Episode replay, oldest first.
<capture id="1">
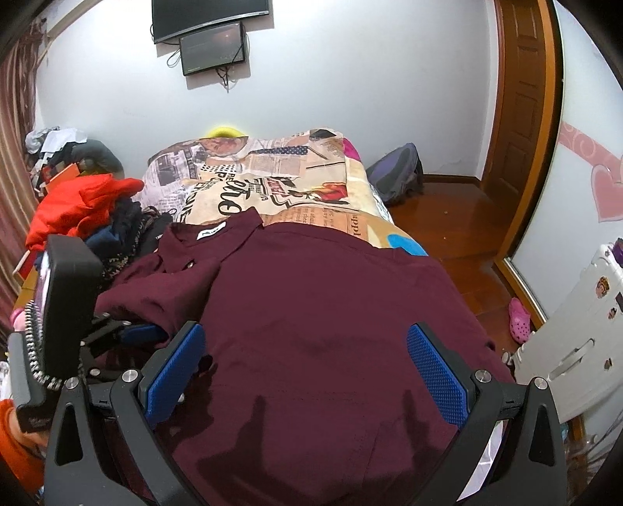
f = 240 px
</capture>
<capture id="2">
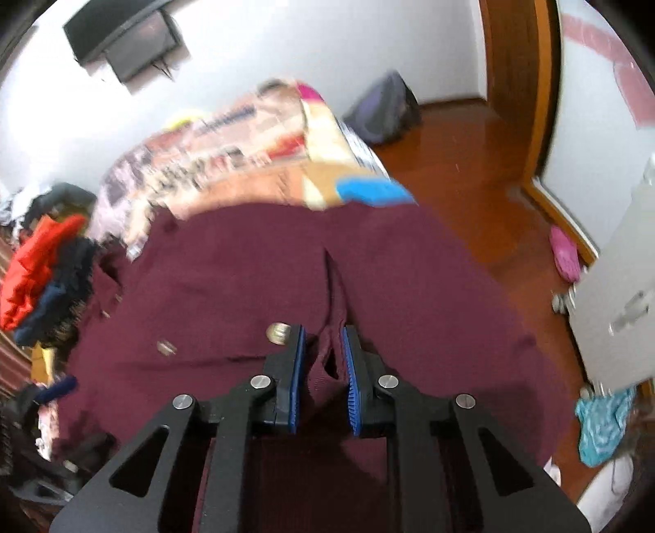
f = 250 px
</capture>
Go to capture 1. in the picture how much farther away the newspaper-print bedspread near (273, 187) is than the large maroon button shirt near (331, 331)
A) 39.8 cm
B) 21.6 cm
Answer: A) 39.8 cm
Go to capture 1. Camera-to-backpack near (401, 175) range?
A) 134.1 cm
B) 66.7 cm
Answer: A) 134.1 cm
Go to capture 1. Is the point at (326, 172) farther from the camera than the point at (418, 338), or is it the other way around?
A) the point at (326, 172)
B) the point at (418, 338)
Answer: A) the point at (326, 172)
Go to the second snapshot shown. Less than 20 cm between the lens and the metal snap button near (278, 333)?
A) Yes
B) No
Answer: A) Yes
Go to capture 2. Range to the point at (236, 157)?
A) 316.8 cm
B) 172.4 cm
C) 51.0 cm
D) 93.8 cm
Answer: C) 51.0 cm
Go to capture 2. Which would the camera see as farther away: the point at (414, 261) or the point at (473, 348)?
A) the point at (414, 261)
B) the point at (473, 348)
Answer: A) the point at (414, 261)
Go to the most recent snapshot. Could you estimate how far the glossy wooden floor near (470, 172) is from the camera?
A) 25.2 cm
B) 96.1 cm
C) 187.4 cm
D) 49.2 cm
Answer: B) 96.1 cm
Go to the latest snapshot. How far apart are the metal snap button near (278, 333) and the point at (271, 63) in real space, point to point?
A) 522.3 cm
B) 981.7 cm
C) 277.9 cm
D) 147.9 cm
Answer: D) 147.9 cm
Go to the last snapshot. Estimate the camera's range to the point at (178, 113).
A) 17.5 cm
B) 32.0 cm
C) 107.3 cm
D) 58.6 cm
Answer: C) 107.3 cm
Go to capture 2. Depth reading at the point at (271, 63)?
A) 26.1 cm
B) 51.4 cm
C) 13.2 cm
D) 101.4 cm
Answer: D) 101.4 cm
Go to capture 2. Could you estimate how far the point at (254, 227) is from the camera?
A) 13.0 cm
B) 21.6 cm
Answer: B) 21.6 cm
